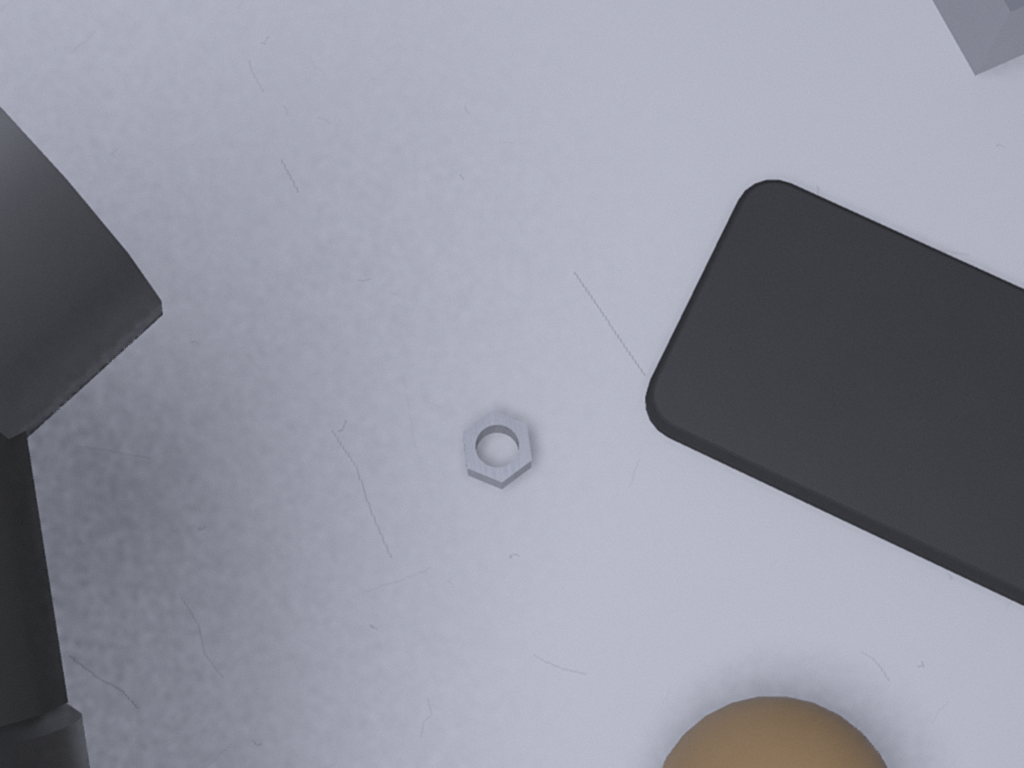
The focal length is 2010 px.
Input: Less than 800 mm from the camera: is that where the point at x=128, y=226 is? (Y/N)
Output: Y.
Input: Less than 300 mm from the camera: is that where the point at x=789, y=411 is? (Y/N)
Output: N.
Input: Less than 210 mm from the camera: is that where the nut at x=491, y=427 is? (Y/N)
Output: N.
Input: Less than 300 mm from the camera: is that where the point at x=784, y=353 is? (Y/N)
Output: N.
